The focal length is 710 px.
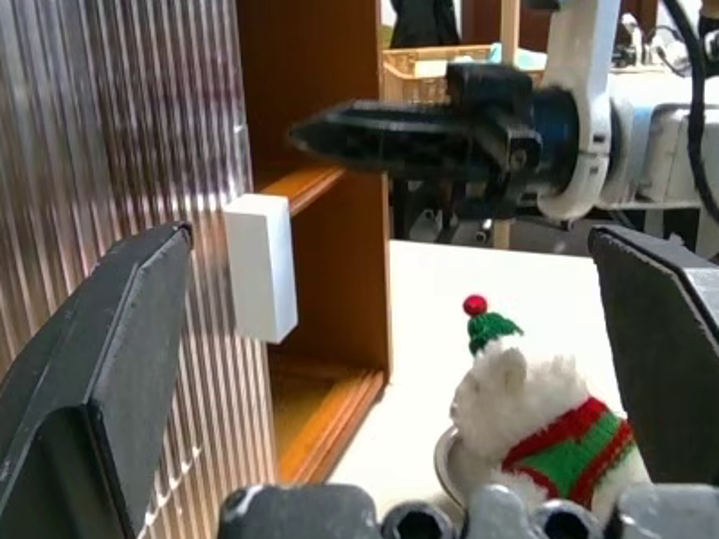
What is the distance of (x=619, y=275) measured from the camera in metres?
0.103

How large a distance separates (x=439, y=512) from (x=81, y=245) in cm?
18.2

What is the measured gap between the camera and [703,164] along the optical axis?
31.0cm

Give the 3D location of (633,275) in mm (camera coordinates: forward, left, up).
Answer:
(98, -38, -1)

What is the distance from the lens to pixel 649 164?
12.52 inches

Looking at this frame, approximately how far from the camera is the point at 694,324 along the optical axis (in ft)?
0.270

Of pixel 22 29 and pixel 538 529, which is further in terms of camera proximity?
pixel 22 29

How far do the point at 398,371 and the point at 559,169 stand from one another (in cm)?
25.1

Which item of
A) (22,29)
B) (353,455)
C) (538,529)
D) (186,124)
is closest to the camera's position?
(538,529)

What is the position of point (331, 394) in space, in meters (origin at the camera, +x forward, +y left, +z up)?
(0.484, 0.019, -0.084)

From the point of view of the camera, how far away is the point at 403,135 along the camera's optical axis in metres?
0.296

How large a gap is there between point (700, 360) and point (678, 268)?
1.4 centimetres

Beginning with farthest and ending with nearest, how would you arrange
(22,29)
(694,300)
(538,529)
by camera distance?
(22,29) > (694,300) > (538,529)

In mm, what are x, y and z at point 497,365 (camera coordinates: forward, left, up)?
(342, -65, -45)

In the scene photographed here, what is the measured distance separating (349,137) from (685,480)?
23.5 cm

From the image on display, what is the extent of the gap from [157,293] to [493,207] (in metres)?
0.246

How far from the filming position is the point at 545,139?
0.294m

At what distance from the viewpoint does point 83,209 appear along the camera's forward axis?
0.716 feet

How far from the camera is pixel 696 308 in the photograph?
0.083m

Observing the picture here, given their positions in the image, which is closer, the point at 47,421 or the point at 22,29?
the point at 47,421

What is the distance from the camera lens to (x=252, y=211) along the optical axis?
0.279 metres

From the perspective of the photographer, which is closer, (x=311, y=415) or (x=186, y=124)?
(x=186, y=124)
